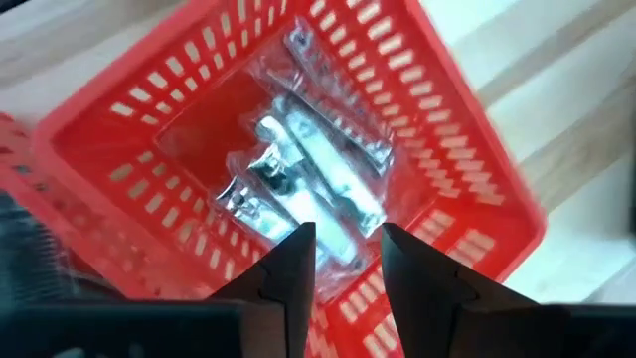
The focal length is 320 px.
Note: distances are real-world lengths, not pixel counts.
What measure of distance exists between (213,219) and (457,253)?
11.2cm

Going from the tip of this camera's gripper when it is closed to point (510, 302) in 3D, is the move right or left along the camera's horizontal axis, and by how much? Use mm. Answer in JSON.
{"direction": "right", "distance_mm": 23}

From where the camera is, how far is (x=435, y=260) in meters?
0.076

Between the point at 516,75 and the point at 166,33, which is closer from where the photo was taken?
the point at 166,33

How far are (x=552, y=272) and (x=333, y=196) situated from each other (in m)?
0.186

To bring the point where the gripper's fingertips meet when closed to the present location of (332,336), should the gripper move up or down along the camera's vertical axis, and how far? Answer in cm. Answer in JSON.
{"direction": "down", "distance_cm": 5.4}

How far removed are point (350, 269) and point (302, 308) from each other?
0.296 feet

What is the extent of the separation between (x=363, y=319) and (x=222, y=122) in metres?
0.108

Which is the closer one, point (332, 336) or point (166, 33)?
point (166, 33)

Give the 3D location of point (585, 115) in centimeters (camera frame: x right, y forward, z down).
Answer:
(17.6, 21.0, -4.3)

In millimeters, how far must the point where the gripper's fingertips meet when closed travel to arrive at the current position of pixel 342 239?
51

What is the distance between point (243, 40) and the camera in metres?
0.124

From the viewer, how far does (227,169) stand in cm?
14.1

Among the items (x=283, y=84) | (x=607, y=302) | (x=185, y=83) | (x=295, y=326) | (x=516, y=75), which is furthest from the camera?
(x=607, y=302)

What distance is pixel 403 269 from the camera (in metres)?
0.081

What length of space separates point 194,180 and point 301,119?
5.3 centimetres

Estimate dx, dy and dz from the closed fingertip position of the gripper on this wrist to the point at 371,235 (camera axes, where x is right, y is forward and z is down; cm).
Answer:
(1.6, 5.4, 0.9)

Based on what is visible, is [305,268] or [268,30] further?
[268,30]

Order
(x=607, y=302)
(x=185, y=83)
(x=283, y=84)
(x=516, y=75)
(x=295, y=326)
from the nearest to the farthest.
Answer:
(x=295, y=326) < (x=185, y=83) < (x=283, y=84) < (x=516, y=75) < (x=607, y=302)

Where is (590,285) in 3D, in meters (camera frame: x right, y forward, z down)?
(0.208, 0.244, 0.080)

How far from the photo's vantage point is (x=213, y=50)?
0.367ft

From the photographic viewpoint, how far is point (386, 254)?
0.314 feet

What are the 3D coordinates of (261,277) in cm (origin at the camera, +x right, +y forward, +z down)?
(-1.2, 6.7, 2.0)

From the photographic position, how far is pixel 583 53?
20.0 centimetres

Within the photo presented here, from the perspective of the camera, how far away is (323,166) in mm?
150

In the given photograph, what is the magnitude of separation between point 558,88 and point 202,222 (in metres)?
0.221

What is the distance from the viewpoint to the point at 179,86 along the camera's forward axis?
11.6cm
